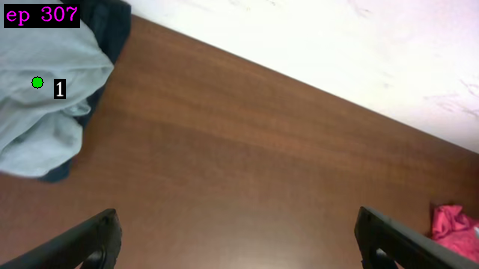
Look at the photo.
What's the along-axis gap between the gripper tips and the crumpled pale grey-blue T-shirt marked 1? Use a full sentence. Moving straight along its axis, the tool tip reaches the level of the crumpled pale grey-blue T-shirt marked 1 after 6.9 inches.
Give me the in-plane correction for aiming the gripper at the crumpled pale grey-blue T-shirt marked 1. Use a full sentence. Lining up the fingers on the crumpled pale grey-blue T-shirt marked 1 means moving them 8.2 inches left and 0.5 inches up.
